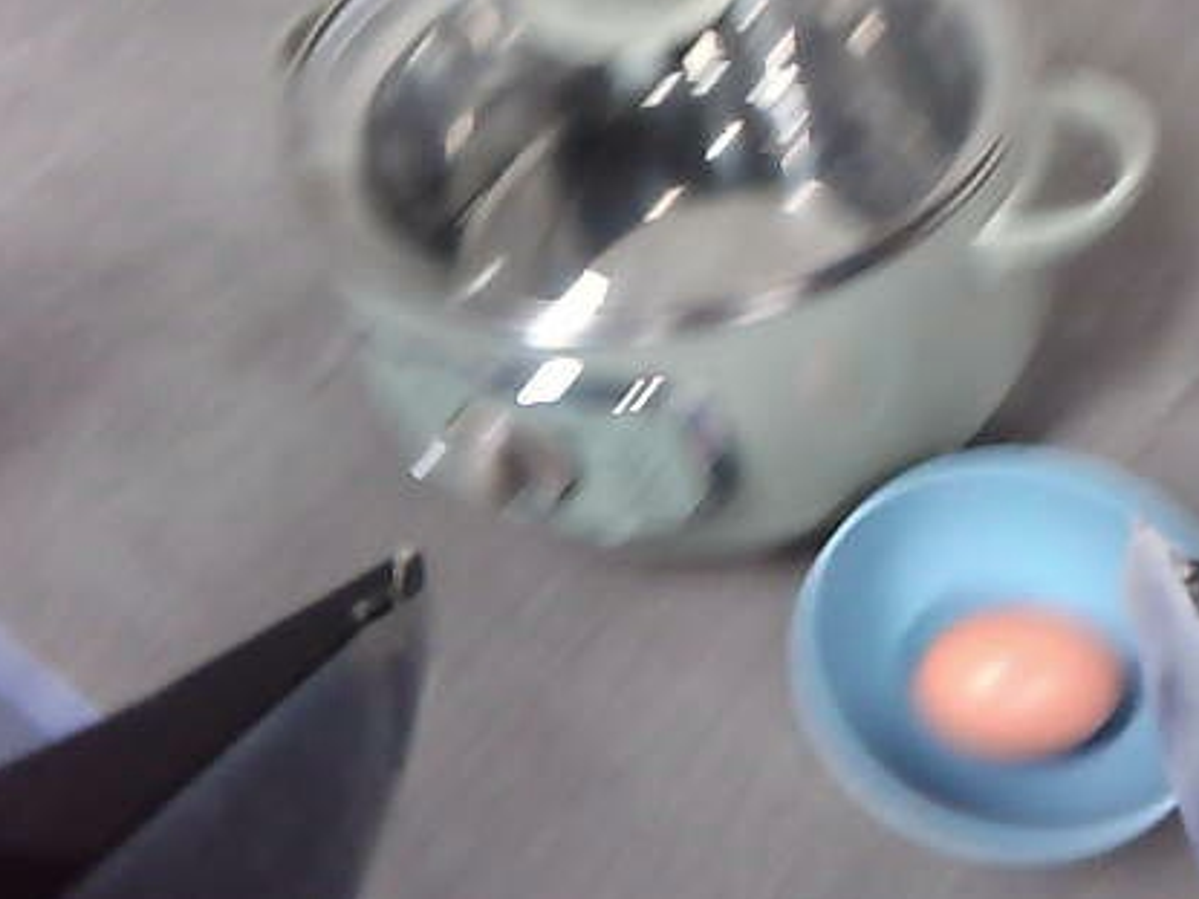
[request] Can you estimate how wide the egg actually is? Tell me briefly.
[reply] Approximately 0.043 meters.
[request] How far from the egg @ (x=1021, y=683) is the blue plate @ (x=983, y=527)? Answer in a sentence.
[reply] I get 0.054 meters.
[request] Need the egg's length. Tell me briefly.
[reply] Around 0.061 meters long.
